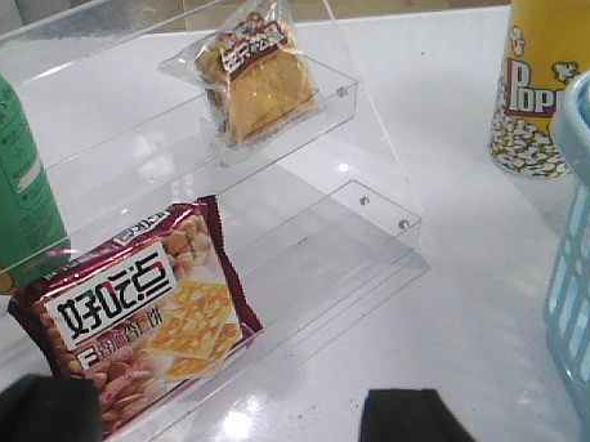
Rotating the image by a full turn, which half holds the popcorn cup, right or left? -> Right
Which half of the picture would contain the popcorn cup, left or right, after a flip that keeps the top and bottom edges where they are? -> Left
